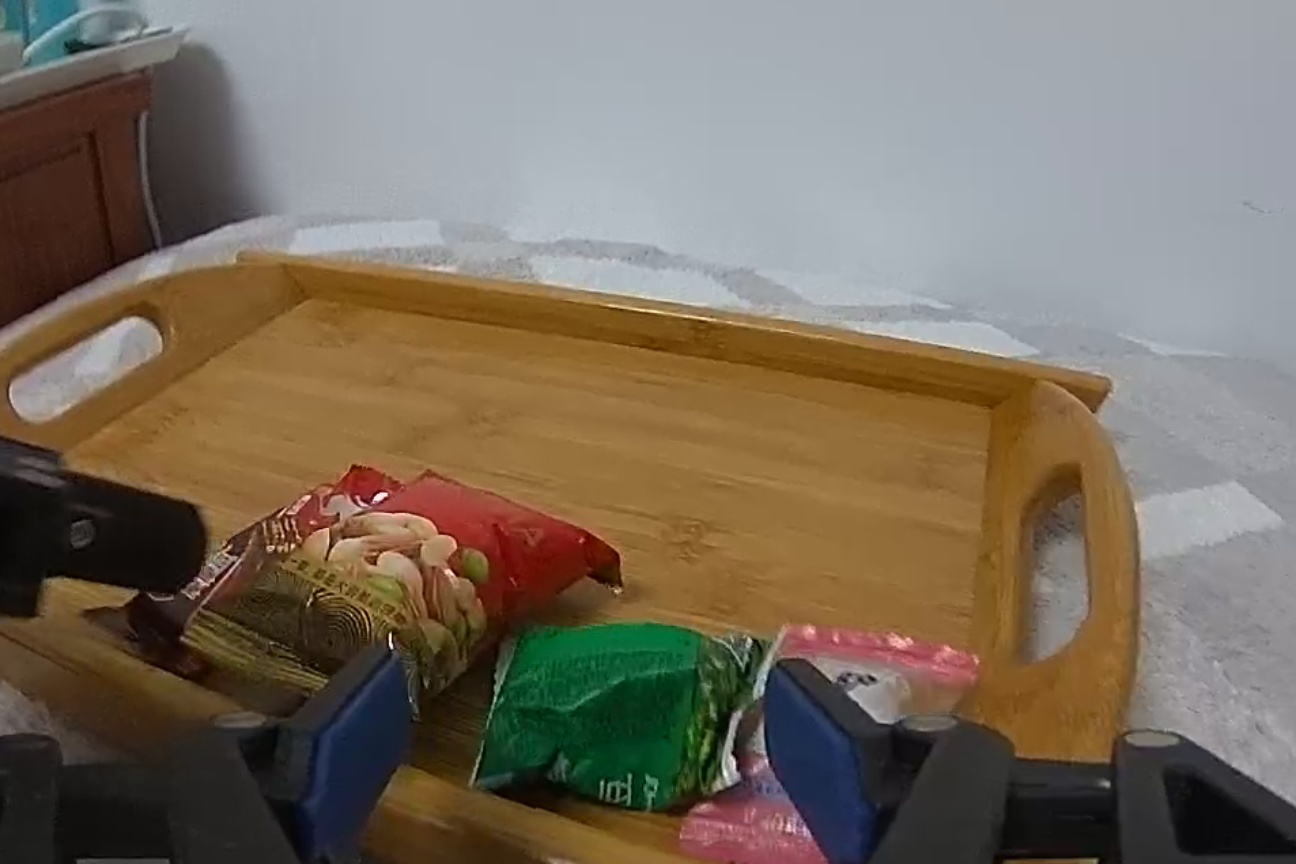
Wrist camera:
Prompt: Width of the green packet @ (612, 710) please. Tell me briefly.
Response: The width across the green packet @ (612, 710) works out to 1.9 inches.

